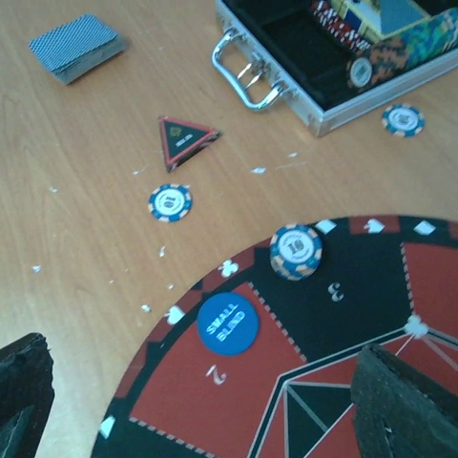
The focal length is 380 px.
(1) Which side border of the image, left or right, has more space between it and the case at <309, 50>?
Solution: left
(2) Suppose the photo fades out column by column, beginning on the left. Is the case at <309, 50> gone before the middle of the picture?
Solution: no
